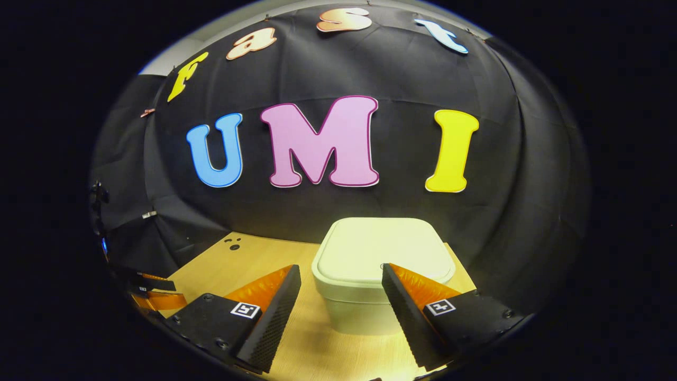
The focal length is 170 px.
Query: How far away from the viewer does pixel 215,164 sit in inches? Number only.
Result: 20.1
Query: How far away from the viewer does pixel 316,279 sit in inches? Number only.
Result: 7.5
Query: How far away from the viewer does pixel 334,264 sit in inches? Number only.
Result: 8.2
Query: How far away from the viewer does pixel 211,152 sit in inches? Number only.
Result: 19.3
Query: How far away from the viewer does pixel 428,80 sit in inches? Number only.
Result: 12.5
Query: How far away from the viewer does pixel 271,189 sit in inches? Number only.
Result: 21.7
